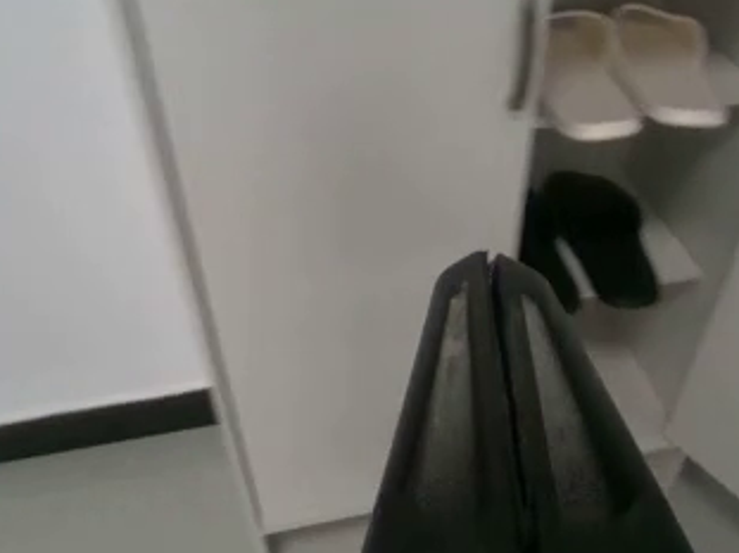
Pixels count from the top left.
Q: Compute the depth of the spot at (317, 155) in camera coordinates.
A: 0.570 m
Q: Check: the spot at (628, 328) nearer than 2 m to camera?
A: yes
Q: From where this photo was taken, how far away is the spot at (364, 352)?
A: 0.730 m
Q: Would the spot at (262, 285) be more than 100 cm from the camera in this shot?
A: no
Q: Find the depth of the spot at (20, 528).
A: 1.096 m
